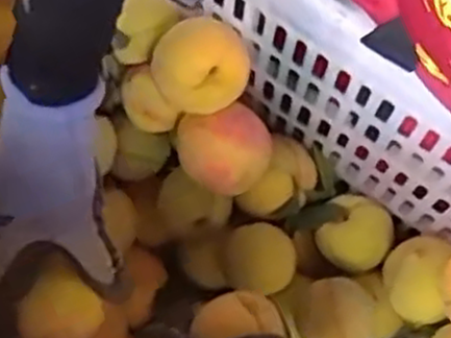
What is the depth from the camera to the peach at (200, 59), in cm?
53.4
